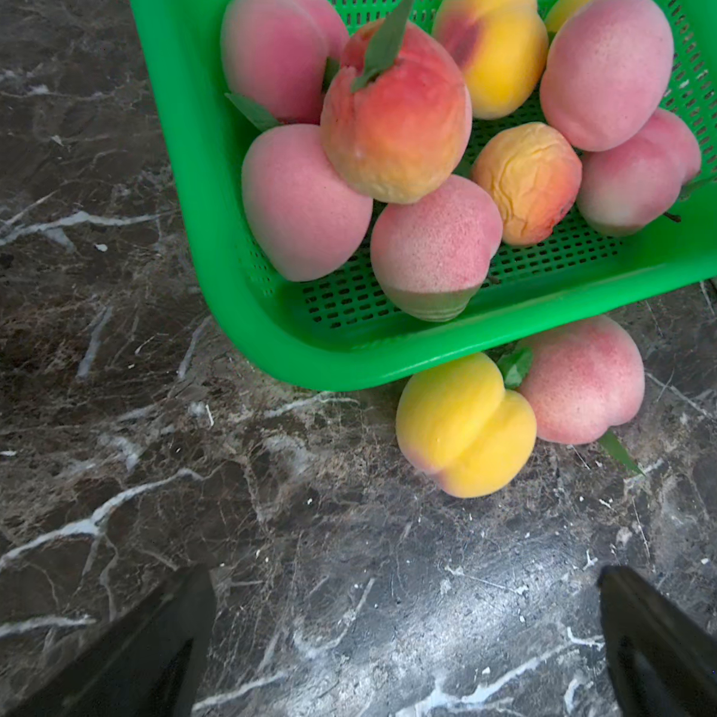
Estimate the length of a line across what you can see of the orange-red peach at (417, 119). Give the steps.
Physical size: about 6.5 cm
Opposite edges: (329, 87), (467, 138)
Apparent size = sqrt((467 - 329)^2 + (138 - 87)^2) = 147 px
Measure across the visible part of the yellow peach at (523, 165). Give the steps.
Physical size: about 6.6 cm
Opposite edges: (505, 130), (554, 225)
Apparent size = sqrt((554 - 505)^2 + (225 - 130)^2) = 107 px
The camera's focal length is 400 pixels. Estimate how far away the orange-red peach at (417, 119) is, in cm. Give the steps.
Distance from the camera = focal length * physical size / apparent size = 400 * 6.5 / 147 = 17.7 cm
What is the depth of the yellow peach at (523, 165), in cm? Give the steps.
Distance from the camera = focal length * physical size / apparent size = 400 * 6.6 / 107 = 24.7 cm
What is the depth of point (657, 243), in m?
0.33
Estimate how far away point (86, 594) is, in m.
0.22
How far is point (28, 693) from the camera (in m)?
0.21
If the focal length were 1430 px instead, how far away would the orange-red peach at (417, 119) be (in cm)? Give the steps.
Distance from the camera = focal length * physical size / apparent size = 1430 * 6.5 / 147 = 63.2 cm
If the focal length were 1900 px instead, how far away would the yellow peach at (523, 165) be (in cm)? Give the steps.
Distance from the camera = focal length * physical size / apparent size = 1900 * 6.6 / 107 = 117.2 cm
